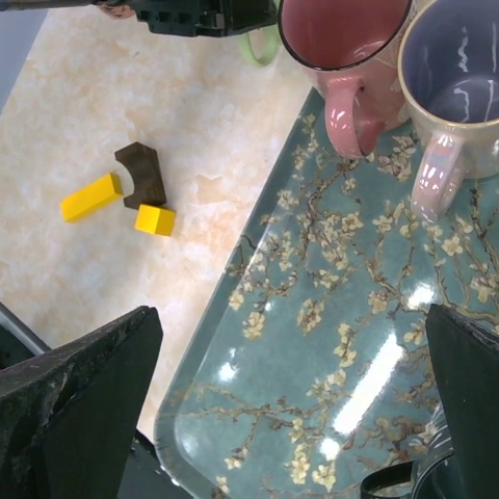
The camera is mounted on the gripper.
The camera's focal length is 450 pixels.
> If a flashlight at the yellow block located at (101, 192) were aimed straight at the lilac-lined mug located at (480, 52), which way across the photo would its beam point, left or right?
right
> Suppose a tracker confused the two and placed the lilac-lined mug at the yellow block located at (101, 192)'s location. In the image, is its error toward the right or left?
left
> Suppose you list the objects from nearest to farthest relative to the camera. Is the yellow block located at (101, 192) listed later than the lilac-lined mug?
yes
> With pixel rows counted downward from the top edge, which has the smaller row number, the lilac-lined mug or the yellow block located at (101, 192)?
the lilac-lined mug
